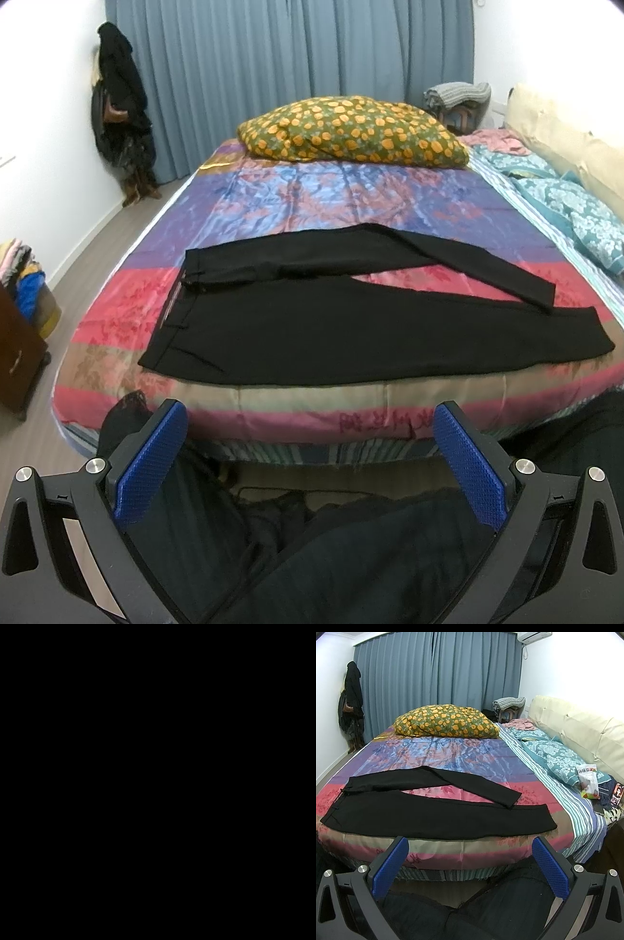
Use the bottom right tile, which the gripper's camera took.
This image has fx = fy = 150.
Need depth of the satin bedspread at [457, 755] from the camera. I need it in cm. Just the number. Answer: 92.1
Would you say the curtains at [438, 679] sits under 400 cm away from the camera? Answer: Yes
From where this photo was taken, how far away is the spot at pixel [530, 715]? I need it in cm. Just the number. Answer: 160.0
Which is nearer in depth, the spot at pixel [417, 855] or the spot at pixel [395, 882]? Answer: spot at pixel [417, 855]
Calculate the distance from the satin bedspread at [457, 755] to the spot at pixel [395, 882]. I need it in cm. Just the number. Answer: 86.6
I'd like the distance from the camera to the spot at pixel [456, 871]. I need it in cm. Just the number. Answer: 42.7
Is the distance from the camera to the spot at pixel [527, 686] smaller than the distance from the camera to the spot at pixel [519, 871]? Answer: No
